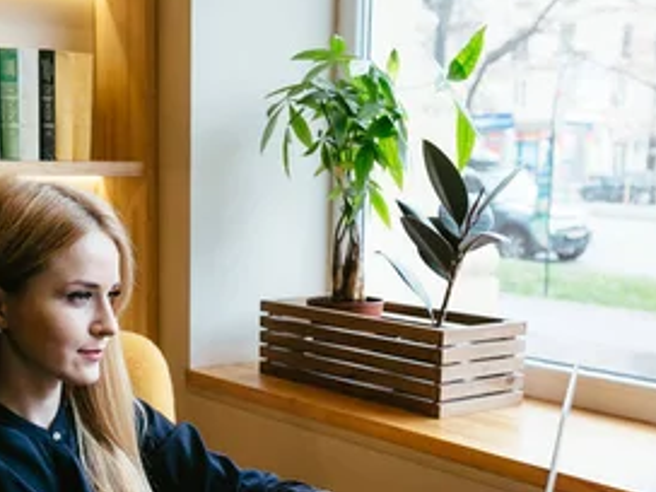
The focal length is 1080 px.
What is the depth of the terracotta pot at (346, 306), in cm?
209.4
